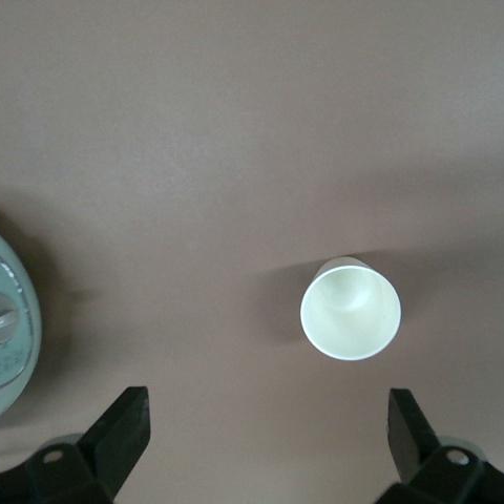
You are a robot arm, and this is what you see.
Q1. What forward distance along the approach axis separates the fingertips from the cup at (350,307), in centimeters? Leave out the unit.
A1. 23.2

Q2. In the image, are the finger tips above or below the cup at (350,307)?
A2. below

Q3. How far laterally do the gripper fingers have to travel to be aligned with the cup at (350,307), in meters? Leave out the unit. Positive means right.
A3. 0.064

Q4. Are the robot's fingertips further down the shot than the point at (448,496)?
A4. no

